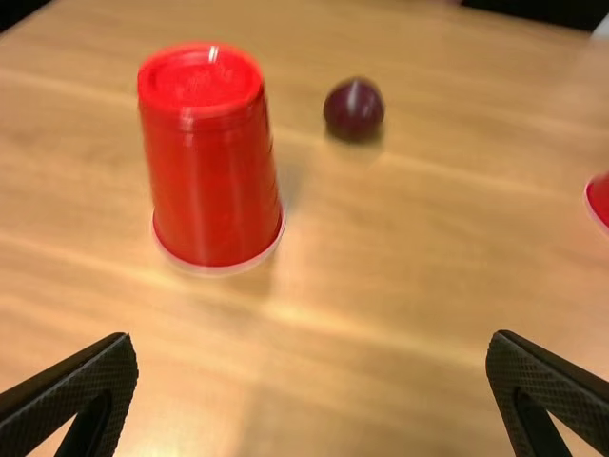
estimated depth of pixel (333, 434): 0.195 meters.
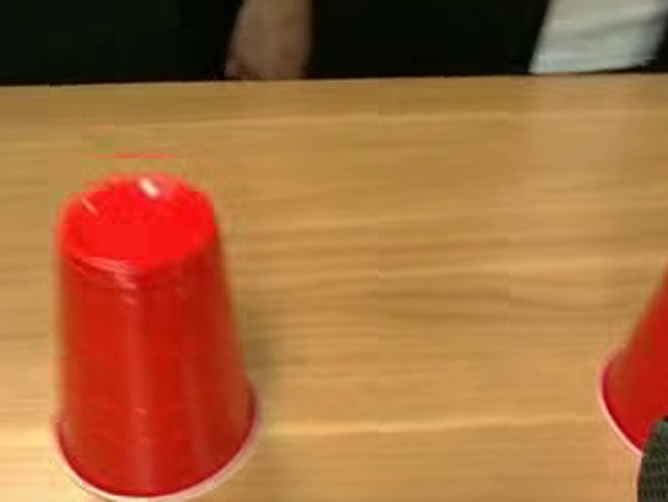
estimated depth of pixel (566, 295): 0.460 meters.
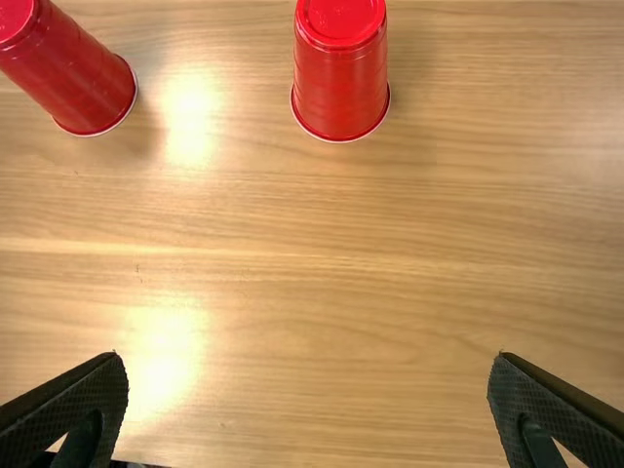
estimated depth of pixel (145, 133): 0.377 meters.
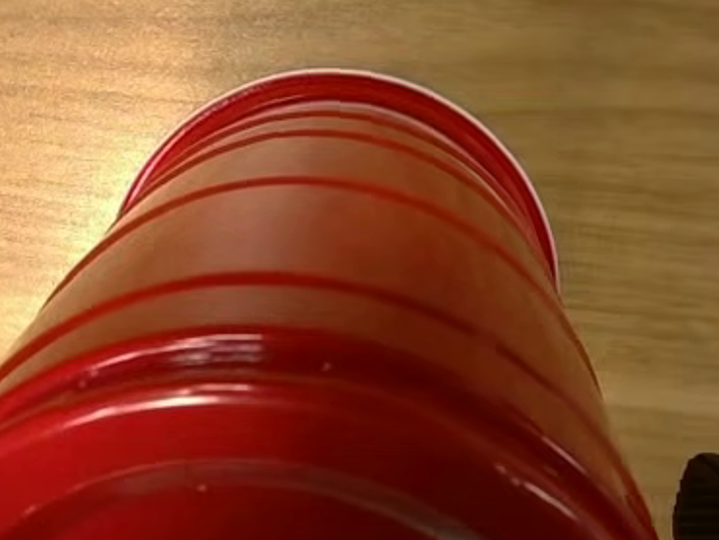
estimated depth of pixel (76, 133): 0.151 meters.
